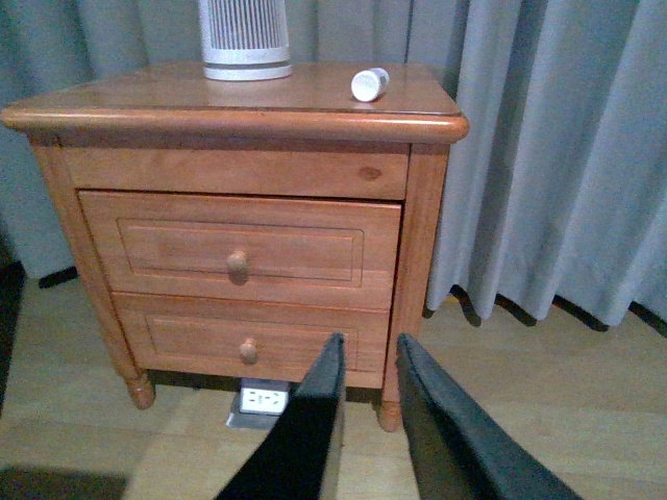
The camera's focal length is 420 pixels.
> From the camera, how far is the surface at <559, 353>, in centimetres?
85.8 centimetres
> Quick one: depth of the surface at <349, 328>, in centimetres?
56.7 centimetres
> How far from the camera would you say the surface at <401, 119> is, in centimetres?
40.3 centimetres
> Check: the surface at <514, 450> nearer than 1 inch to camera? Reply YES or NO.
NO
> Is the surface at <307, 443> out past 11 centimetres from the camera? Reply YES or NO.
NO
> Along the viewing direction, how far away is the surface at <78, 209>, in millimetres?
511 millimetres
